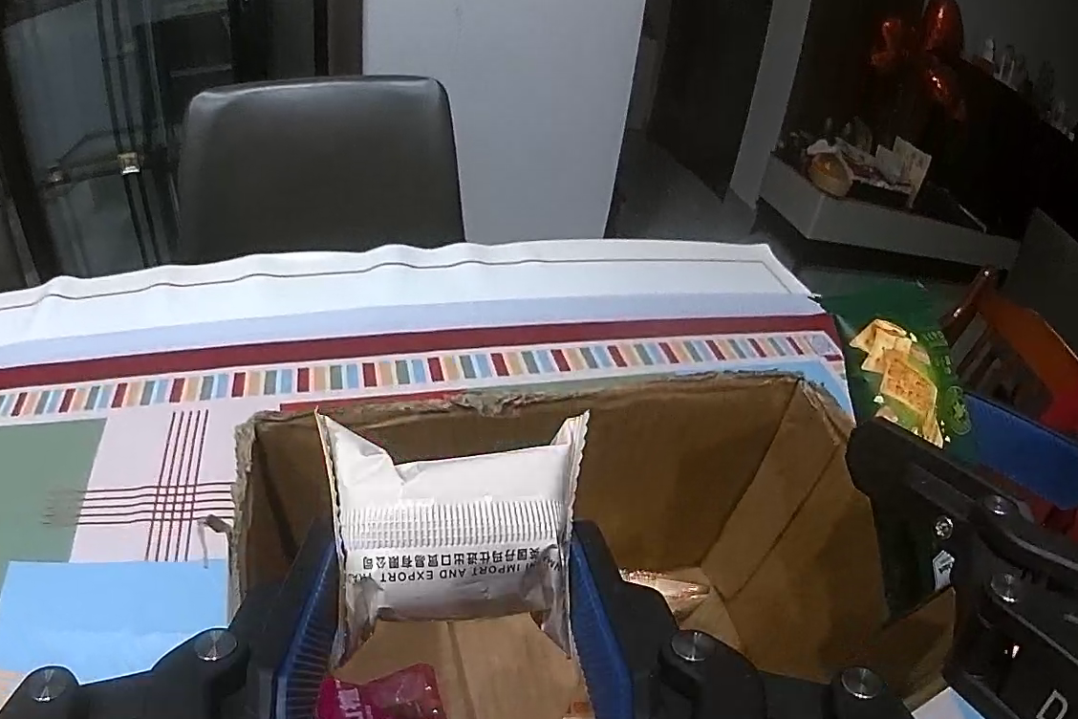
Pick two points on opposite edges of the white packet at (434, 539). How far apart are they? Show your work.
True size ≈ 4.2 cm
Endpoints: (337, 540), (568, 538)
Size in the image = √((568 − 337)² + (540 − 538)²) = 231 px
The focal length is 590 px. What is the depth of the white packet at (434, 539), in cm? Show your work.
Distance = focal length × true size / size in the image = 590 × 4.2 / 231 = 10.7 cm
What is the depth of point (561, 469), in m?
0.111
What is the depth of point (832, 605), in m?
0.208
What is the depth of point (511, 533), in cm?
10.4
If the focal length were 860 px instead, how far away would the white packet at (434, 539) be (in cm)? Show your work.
Distance = focal length × true size / size in the image = 860 × 4.2 / 231 = 15.6 cm
